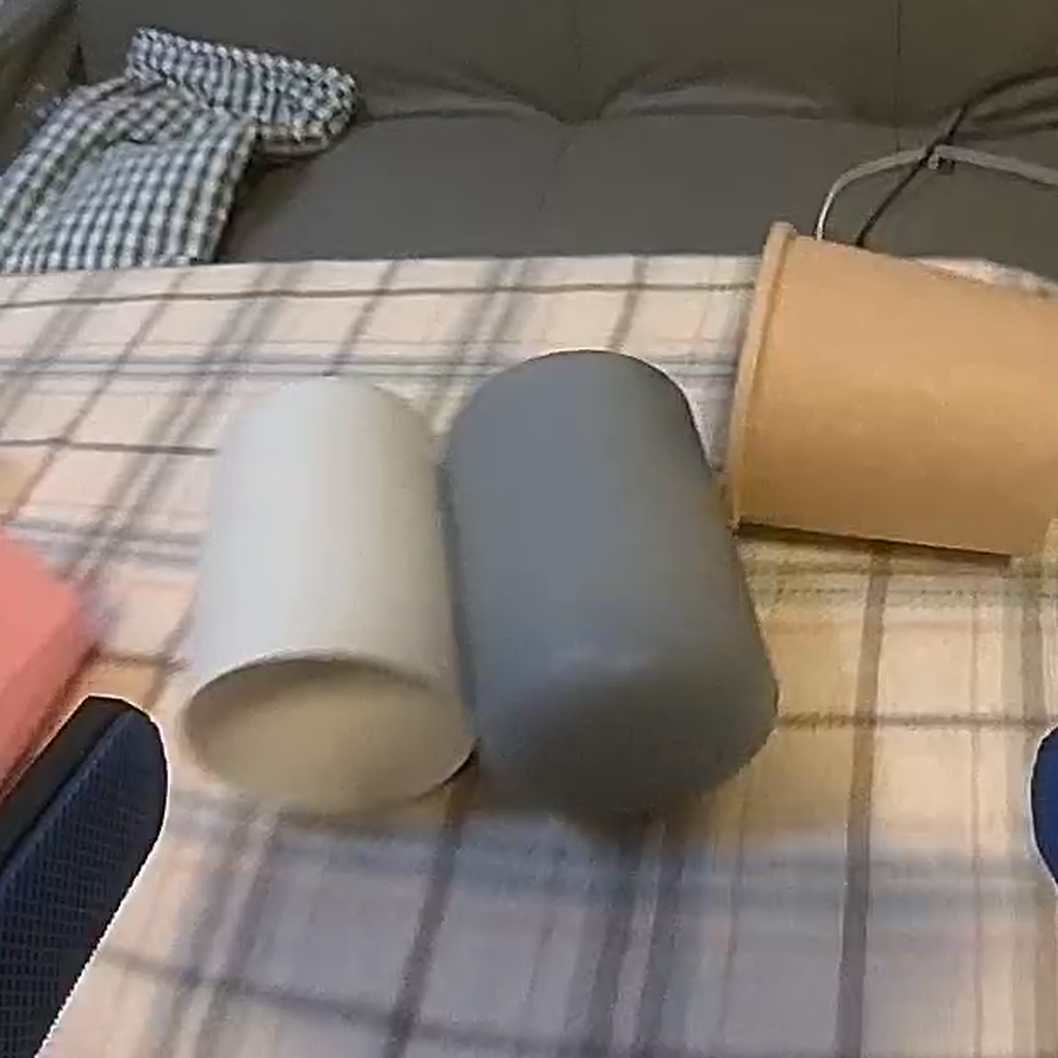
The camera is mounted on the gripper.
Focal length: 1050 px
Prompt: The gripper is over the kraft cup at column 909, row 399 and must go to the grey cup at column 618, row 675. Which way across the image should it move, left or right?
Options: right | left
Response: left

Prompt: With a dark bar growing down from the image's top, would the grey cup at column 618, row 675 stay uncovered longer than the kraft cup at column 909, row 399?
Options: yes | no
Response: yes

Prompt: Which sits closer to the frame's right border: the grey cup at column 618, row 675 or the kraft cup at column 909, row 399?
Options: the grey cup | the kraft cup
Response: the kraft cup

